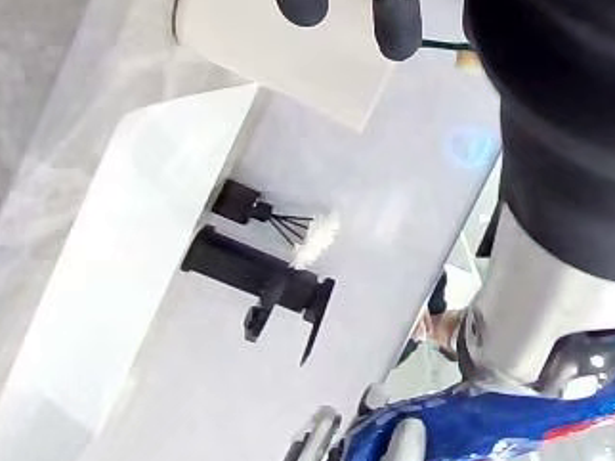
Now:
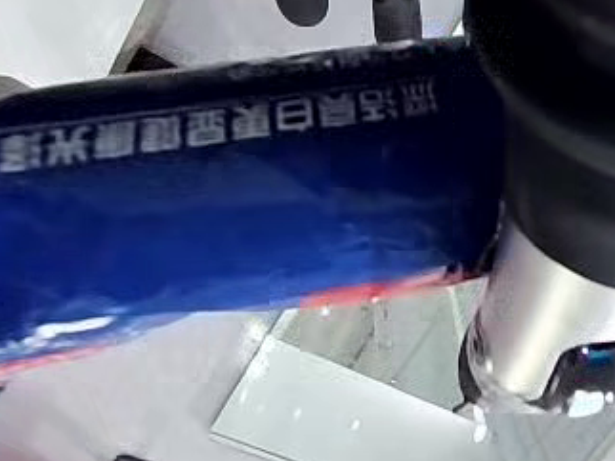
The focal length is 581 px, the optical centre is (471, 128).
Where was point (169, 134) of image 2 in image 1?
moved
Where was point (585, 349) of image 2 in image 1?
on the gripper
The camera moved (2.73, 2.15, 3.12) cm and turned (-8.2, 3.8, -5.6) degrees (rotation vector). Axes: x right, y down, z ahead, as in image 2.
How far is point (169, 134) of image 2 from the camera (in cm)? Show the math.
In image 1: it moved, so can't triangulate
Estimated depth: about 10.1 cm
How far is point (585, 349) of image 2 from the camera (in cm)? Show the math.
In image 1: it moves with the camera, so can't triangulate
Estimated depth: about 10.7 cm
